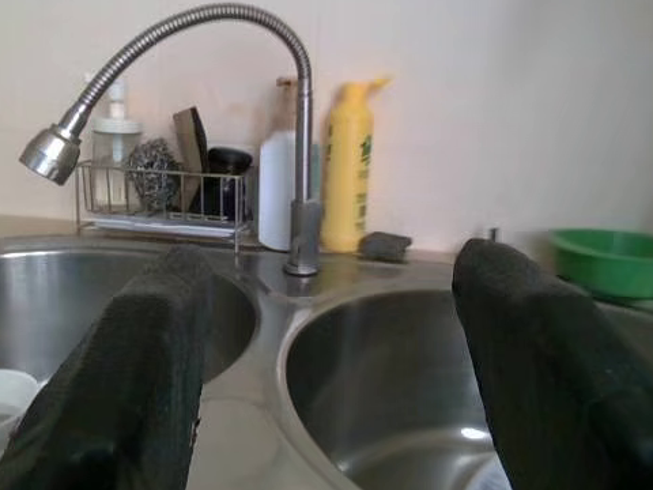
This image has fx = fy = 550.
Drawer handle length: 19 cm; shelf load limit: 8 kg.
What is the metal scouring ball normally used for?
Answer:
It is normally used for scrubbing stuck-on food and grime off pots and pans.
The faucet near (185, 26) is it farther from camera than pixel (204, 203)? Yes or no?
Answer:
no
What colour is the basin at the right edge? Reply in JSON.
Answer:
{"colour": "green"}
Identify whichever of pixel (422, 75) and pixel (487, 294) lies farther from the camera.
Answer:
pixel (422, 75)
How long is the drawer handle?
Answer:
The drawer handle is 19 cm long.
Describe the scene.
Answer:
A double stainless steel sink stands against a pale wall, with a flexible-necked faucet between the basins. Behind it are a wire rack of cleaning items, a few bottles and a small grey item, with a green basin off to the right. Two dark gripper fingers reach in from the bottom of the view.
